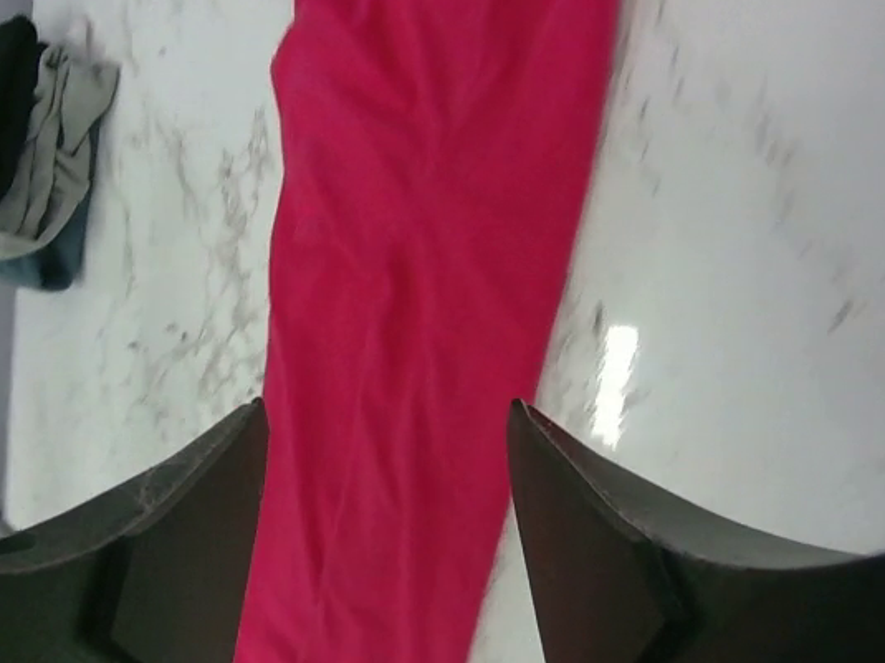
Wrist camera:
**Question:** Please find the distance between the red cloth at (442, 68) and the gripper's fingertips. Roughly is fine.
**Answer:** 9 inches

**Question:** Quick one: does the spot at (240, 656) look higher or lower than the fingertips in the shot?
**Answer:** lower

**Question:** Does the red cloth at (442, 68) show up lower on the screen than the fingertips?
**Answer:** no

